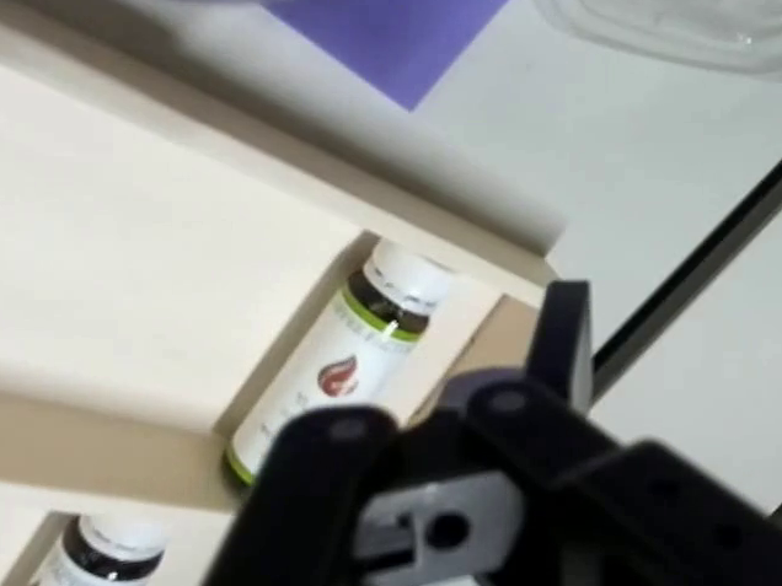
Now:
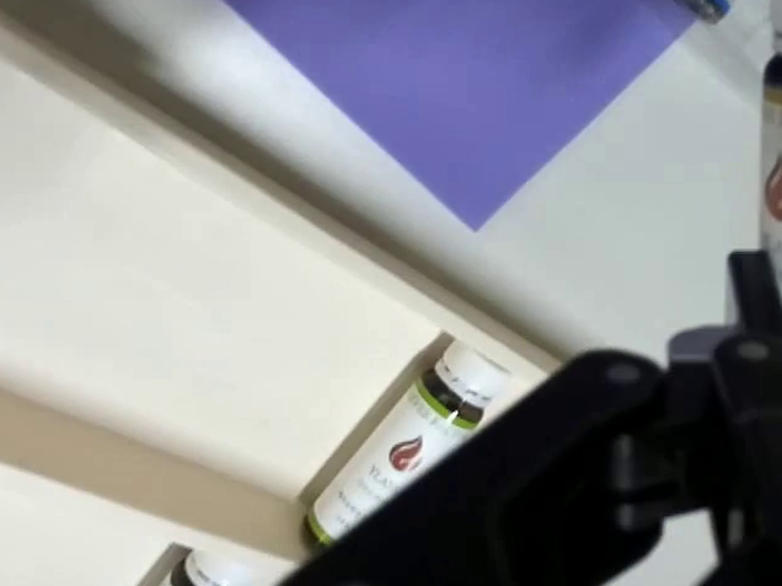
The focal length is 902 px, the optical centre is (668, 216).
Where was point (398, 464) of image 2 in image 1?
[330, 389]
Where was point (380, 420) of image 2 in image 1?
[301, 338]
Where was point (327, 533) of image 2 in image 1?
[249, 471]
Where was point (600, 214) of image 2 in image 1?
[556, 70]
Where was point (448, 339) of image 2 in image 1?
[372, 239]
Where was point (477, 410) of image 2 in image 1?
[421, 320]
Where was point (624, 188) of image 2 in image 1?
[583, 36]
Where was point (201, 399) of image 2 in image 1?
[63, 334]
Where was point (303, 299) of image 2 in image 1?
[179, 201]
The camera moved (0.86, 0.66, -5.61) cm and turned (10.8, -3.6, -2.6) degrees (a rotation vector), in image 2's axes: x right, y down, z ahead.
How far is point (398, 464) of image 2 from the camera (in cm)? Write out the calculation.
Same point in image 1: (330, 389)
Lens distortion: small
Corrected for the turn = (330, 389) rotated by (-10.8, 3.6, 2.6) degrees = (365, 553)
Shift in y = 553 - 464 = 89 px
Pixels from centre = 553 - 216 = 337 px
Depth = (focal length * move down - pixels from centre * move ahead) / shift = (902 * 0.66 - 337 * (-5.61)) / 89 = (595.32 - (-1890.57)) / 89 = 2485.89 / 89 = 27.9 cm
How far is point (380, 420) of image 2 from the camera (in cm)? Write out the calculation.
Same point in image 1: (301, 338)
Lens distortion: small
Corrected for the turn = (301, 338) rotated by (-10.8, 3.6, 2.6) degrees = (343, 496)
Shift in y = 496 - 420 = 76 px
Pixels from centre = 496 - 216 = 280 px
Depth = (focal length * move down - pixels from centre * move ahead) / shift = (902 * 0.66 - 280 * (-5.61)) / 76 = (595.32 - (-1570.8)) / 76 = 2166.12 / 76 = 28.5 cm
